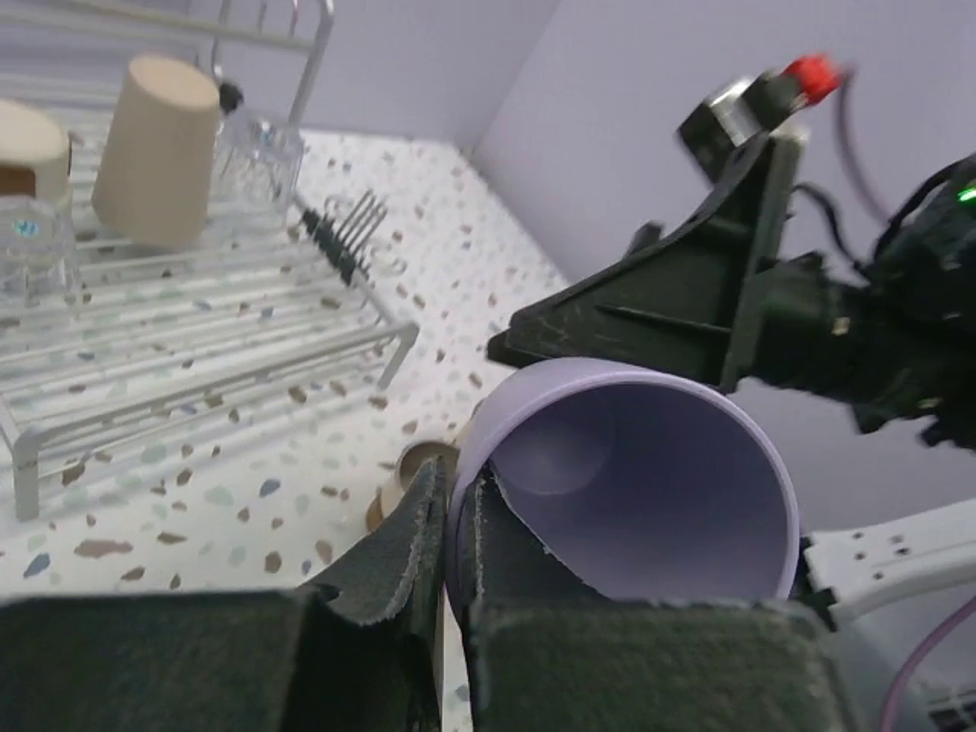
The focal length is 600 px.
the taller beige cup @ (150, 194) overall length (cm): 14.6
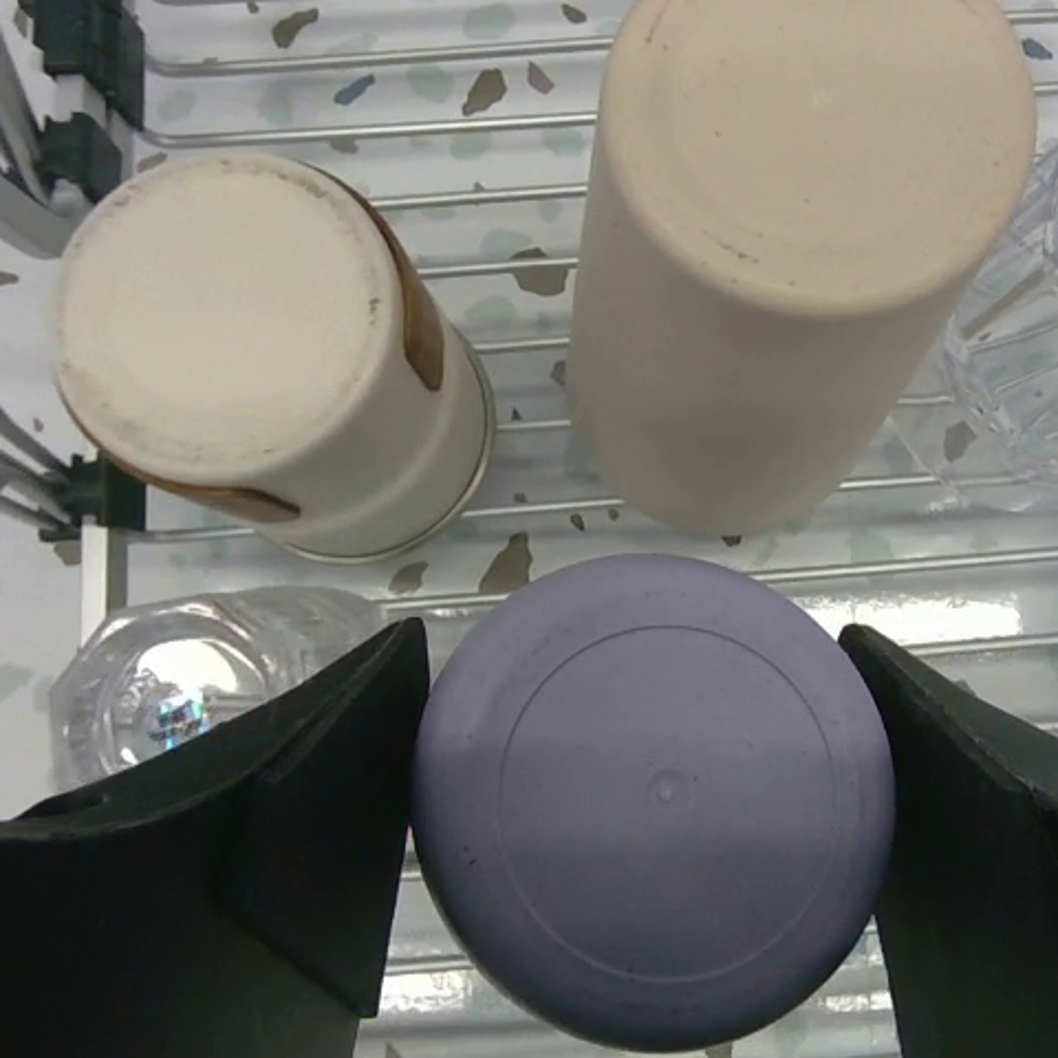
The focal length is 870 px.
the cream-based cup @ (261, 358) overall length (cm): 10.4
